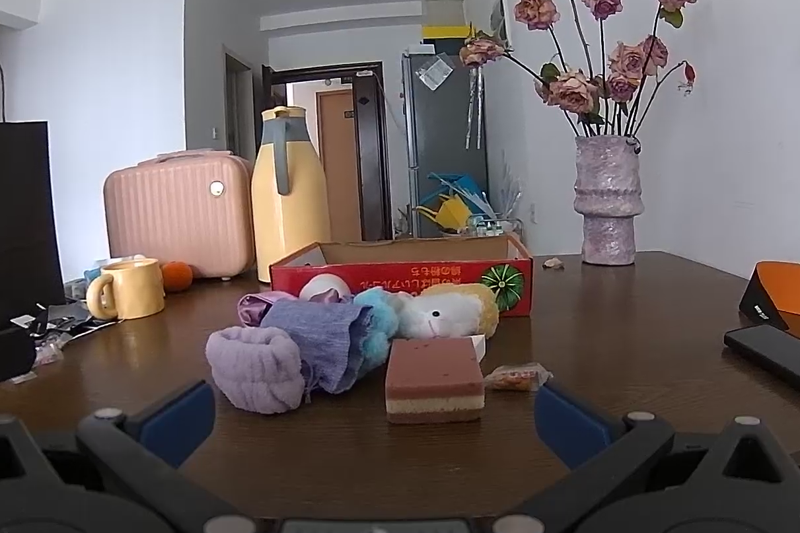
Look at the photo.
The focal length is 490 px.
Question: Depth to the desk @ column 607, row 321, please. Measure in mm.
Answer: The depth is 533 millimetres.

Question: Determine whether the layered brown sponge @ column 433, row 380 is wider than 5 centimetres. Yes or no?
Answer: Yes.

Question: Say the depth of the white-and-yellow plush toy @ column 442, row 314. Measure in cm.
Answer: The camera is 45.3 centimetres from the white-and-yellow plush toy @ column 442, row 314.

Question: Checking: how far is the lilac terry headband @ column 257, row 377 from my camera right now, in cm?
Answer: Its depth is about 36.0 centimetres.

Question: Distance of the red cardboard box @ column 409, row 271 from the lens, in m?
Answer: I'd estimate 0.599 metres.

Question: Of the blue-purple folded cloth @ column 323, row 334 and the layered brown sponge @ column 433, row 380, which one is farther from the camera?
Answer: The blue-purple folded cloth lies farther out.

